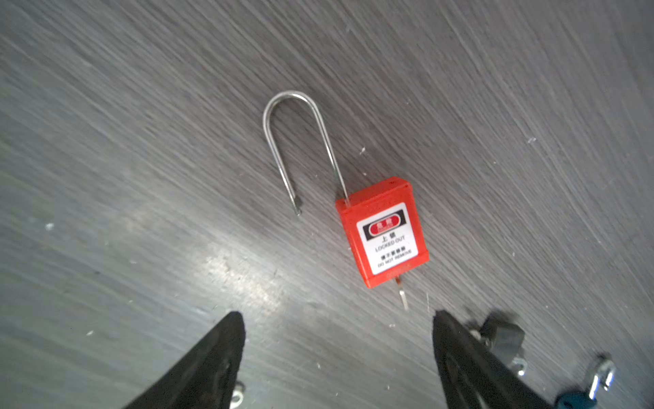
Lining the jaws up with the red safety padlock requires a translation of 2.3 cm right and 2.8 cm up.
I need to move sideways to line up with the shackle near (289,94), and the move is 2.1 cm left.
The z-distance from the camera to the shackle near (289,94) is 11.2 cm.
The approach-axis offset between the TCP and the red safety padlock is 4.0 cm.
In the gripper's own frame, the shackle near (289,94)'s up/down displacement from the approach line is 7.9 cm up.
